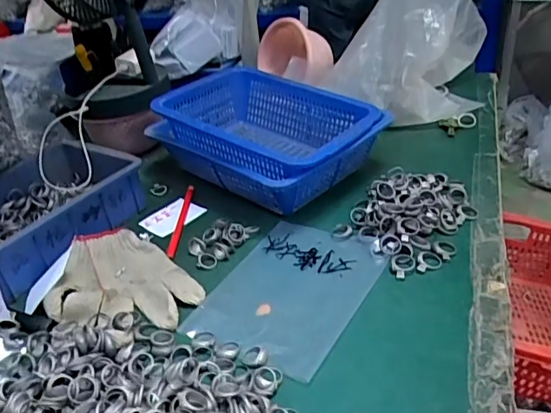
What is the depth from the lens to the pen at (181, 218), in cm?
66.8
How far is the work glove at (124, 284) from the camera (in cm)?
55.1
